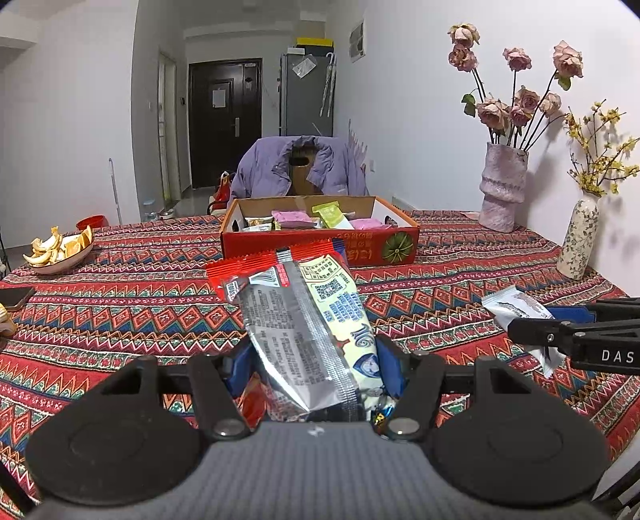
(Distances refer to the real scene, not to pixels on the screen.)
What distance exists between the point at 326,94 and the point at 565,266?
2.920 meters

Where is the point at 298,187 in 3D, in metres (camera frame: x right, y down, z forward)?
(-0.090, -0.361, 1.337)

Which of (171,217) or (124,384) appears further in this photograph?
(171,217)

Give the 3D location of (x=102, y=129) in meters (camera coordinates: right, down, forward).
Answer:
(-1.999, -1.276, 2.021)

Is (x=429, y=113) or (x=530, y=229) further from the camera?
(x=429, y=113)

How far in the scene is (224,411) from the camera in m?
0.066

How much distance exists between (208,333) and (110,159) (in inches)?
110.44

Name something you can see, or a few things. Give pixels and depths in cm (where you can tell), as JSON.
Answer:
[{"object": "purple jacket", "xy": [265, 167], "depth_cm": 127.7}, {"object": "small floral vase", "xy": [578, 240]}, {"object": "red cardboard box", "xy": [307, 239]}]

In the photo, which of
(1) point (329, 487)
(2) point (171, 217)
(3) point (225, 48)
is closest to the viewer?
(1) point (329, 487)

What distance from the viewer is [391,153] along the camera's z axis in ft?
5.447

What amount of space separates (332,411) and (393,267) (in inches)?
16.09

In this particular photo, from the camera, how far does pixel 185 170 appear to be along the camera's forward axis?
4.181 metres

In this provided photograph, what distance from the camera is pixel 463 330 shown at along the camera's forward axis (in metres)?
0.345

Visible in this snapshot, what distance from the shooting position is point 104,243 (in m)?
0.581

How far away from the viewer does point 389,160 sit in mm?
1711

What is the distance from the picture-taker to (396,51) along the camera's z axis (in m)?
1.367

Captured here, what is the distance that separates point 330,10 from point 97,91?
265.1 centimetres

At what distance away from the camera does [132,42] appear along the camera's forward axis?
1714 millimetres
